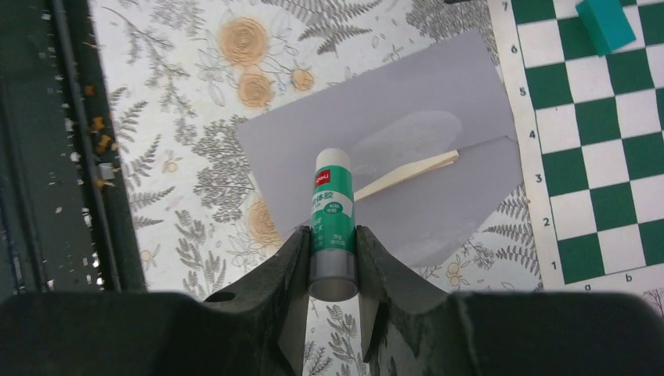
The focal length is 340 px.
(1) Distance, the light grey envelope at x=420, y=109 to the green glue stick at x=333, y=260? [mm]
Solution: My estimate is 194 millimeters.
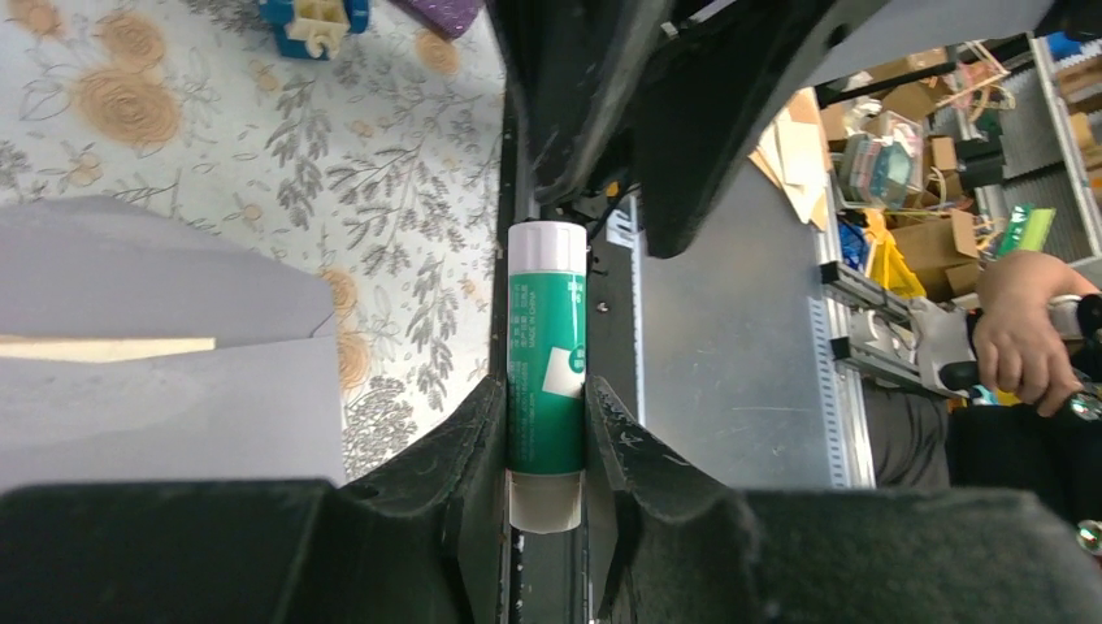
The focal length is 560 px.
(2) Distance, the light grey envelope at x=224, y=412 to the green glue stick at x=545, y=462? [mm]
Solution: My estimate is 235 millimeters.
